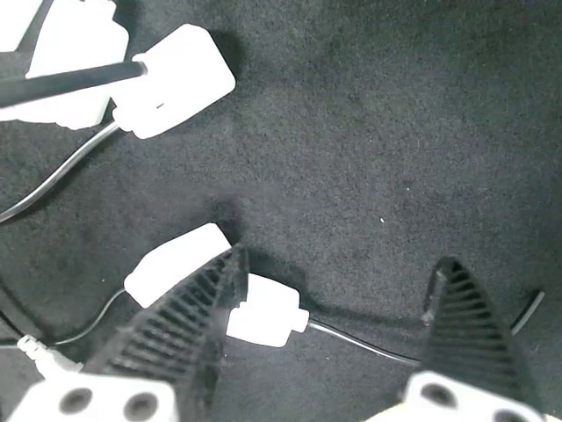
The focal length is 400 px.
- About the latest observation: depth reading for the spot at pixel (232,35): 17 cm
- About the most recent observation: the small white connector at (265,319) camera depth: 19 cm
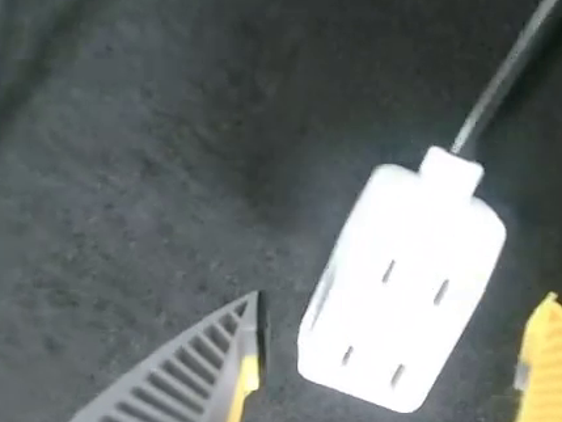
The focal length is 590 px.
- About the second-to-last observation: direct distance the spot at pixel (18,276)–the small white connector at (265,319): 15 cm
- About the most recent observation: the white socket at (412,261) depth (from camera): 12 cm
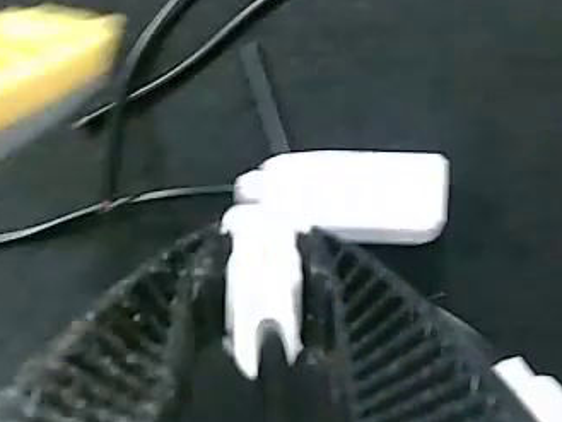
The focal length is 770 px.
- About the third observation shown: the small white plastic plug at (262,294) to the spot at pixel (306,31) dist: 15 cm
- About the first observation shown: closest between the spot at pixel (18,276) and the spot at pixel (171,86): the spot at pixel (171,86)
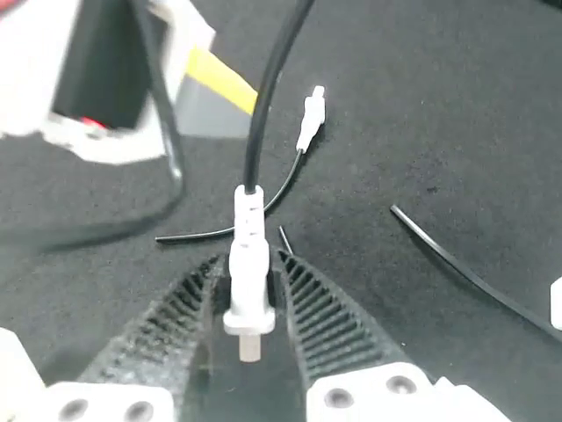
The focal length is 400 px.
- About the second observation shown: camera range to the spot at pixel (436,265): 12 cm
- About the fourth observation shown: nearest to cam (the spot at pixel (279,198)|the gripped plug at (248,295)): the gripped plug at (248,295)
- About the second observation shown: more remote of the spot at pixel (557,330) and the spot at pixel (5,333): the spot at pixel (5,333)
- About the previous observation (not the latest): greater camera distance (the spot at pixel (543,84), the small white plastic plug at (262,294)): the spot at pixel (543,84)
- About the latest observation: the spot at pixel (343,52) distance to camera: 34 cm
